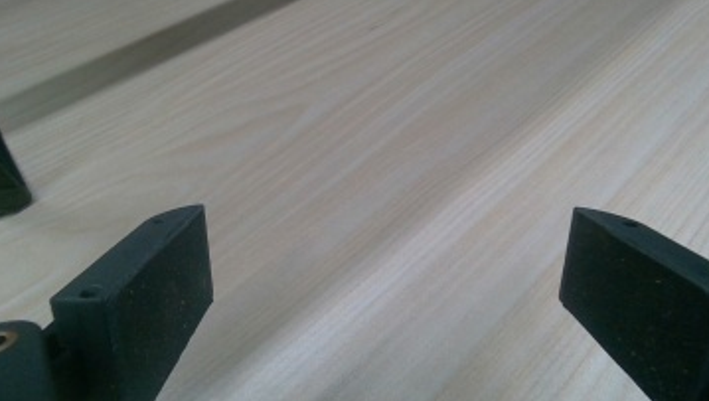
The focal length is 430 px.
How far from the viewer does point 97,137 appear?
17.9 cm

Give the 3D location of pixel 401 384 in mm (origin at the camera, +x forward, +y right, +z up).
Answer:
(104, 11, -44)

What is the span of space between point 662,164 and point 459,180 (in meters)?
0.070

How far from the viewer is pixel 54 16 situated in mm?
269

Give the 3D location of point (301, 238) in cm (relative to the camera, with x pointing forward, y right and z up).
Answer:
(13.6, -1.7, -1.2)

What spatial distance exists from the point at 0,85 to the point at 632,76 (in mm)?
301

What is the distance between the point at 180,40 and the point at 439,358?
21.5 centimetres

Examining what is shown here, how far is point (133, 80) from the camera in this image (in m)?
0.209

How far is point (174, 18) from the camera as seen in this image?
25.4 cm

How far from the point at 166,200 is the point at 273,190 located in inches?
1.50

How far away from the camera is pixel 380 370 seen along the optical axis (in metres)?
0.106

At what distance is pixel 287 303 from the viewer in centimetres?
12.0

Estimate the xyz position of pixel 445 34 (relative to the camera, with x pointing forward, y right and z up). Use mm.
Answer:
(219, 46, 85)

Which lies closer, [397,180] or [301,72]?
[397,180]

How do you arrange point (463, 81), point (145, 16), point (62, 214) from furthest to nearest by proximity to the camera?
point (145, 16), point (463, 81), point (62, 214)

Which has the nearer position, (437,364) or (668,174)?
(437,364)

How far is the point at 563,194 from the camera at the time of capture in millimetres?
142

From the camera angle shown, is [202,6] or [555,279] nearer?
[555,279]

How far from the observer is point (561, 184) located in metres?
0.145

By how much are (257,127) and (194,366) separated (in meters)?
0.099

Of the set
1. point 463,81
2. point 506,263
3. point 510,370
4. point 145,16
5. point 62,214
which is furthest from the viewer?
point 145,16

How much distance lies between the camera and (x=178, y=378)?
4.21 inches

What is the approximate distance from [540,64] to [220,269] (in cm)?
16.4
